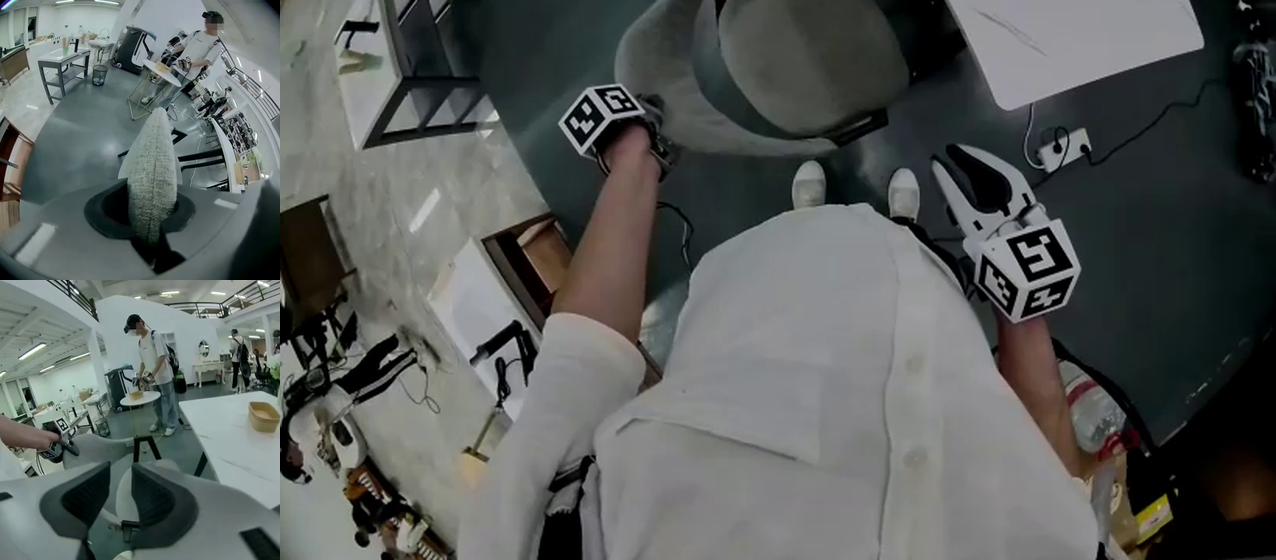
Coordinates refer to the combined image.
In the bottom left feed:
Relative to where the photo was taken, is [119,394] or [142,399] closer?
[142,399]

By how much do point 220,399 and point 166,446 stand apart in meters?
0.947

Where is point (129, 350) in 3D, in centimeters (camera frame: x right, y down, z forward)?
(-27.9, -220.2, 322.6)

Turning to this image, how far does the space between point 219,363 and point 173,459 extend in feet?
12.273

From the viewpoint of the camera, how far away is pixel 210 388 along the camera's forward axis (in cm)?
326.5

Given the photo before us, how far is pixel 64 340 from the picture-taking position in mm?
2759

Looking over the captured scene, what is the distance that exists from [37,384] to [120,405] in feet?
15.462

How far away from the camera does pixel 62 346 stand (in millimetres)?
3102

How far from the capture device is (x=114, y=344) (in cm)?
312.8

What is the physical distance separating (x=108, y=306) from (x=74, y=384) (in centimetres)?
354.3

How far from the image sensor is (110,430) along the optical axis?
2104 mm

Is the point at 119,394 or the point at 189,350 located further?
the point at 189,350

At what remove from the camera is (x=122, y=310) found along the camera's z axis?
8.715 feet

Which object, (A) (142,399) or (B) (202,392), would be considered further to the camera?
(B) (202,392)

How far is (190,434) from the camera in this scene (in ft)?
5.224

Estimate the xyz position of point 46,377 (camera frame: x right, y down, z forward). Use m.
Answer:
(-4.356, -1.960, 4.084)

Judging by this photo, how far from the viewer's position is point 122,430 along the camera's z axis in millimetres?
2033

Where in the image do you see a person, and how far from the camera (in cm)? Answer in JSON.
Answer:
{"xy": [152, 374], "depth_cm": 130.7}

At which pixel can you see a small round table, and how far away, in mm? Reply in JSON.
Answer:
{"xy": [147, 397], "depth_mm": 1275}
